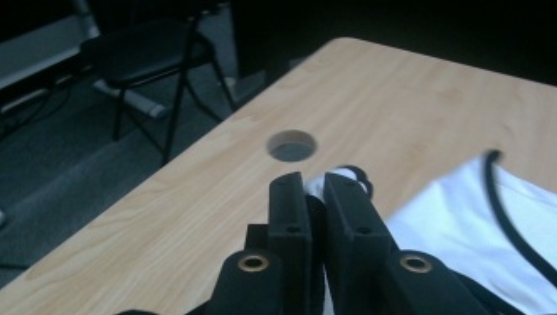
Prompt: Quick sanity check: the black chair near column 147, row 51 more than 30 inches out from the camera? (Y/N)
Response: Y

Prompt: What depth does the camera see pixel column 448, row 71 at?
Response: 18.0 inches

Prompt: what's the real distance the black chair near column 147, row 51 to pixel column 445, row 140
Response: 40.2 inches

